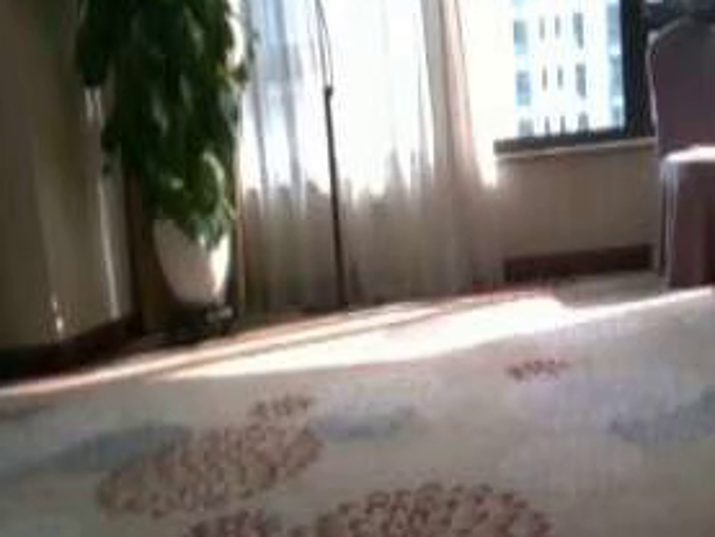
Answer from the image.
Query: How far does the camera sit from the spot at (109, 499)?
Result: Around 217 cm.
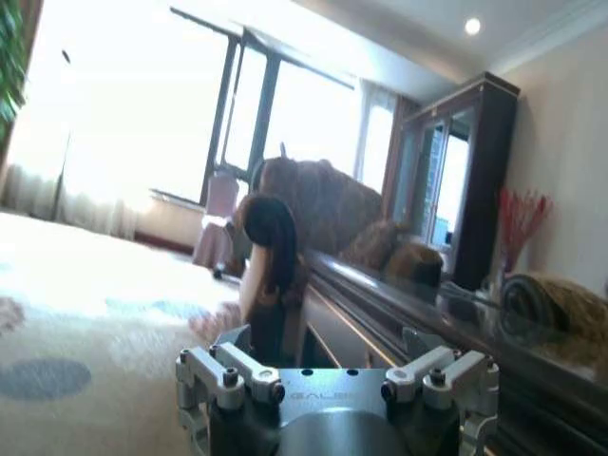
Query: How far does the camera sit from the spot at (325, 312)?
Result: Around 105 cm.
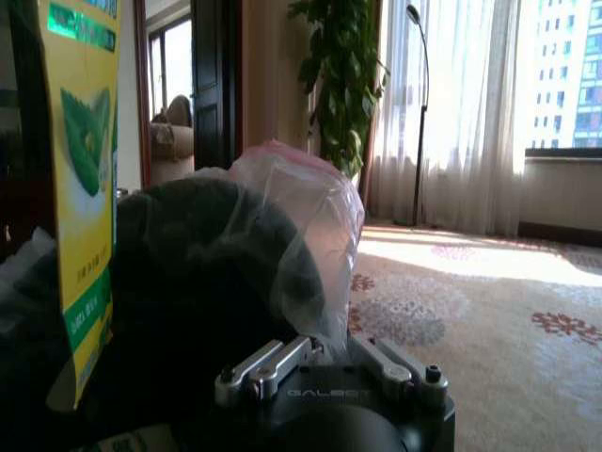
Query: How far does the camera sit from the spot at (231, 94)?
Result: Around 286 cm.
